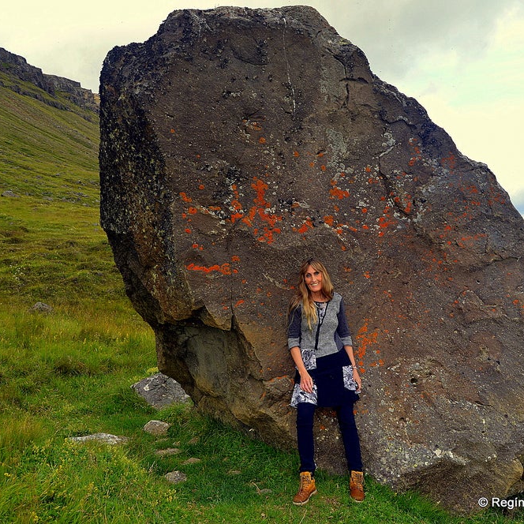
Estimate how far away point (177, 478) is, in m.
5.859
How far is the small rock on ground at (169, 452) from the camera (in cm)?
671.5
